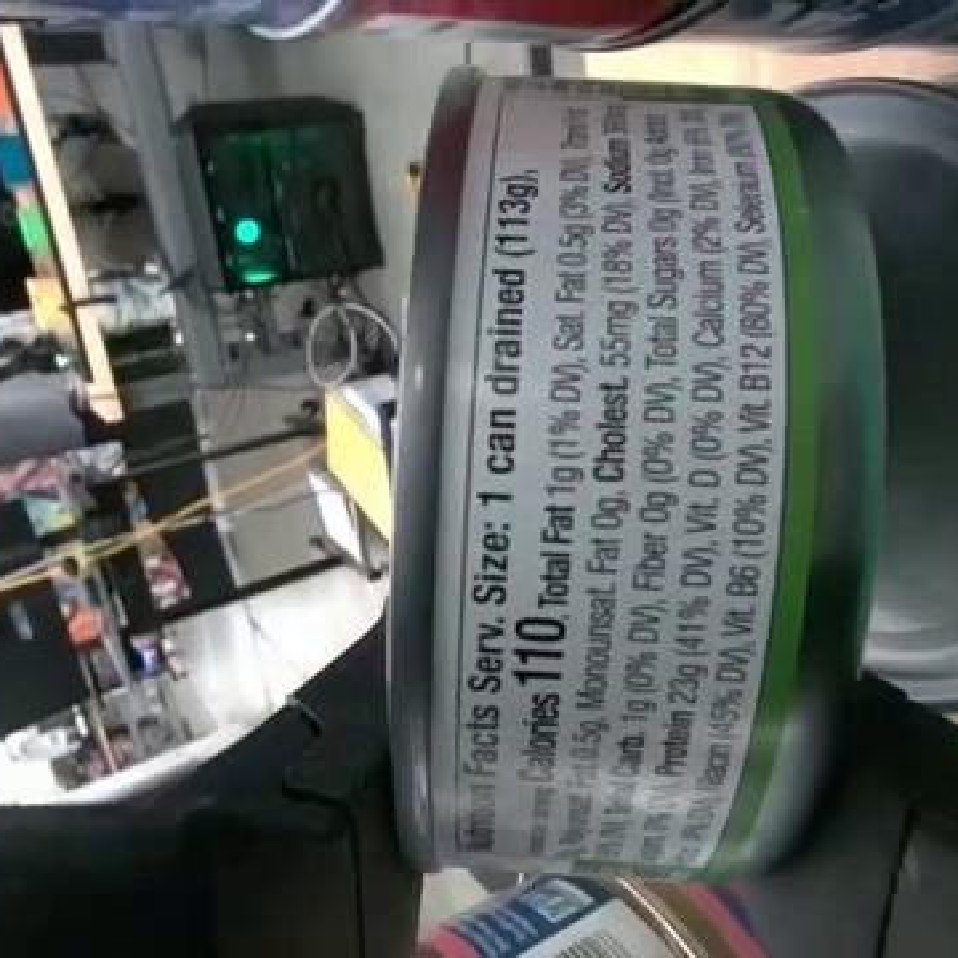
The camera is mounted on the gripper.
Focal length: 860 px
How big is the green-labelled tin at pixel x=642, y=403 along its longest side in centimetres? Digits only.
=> 6.9
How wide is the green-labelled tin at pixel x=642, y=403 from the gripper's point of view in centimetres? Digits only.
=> 3.4
